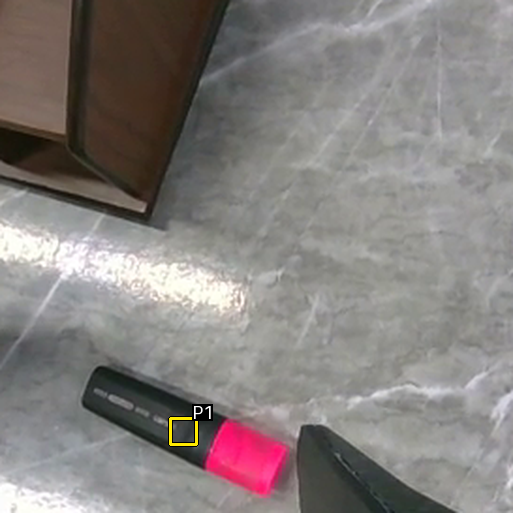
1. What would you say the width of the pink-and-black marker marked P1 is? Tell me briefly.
Width-wise, the pink-and-black marker marked P1 comes in at 1.1 in.
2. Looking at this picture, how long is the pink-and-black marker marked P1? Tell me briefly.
The actual length of the pink-and-black marker marked P1 is close to 4.3 in.
